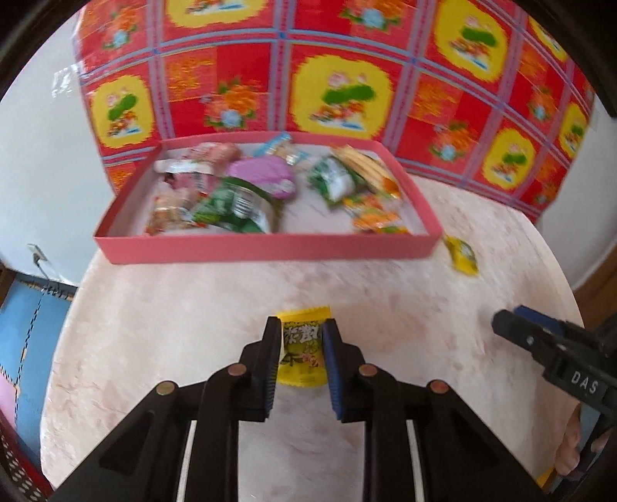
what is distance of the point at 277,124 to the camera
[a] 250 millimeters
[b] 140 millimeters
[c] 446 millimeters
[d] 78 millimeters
a

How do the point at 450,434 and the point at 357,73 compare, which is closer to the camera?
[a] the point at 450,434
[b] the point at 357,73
a

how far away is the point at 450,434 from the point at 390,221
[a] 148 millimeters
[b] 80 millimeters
a

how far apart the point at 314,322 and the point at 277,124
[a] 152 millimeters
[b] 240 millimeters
b

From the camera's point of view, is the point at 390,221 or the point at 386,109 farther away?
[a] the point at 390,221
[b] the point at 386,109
b

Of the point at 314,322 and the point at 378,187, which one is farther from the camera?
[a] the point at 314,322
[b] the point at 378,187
b

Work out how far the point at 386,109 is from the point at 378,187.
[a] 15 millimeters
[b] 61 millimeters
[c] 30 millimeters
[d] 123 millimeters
d

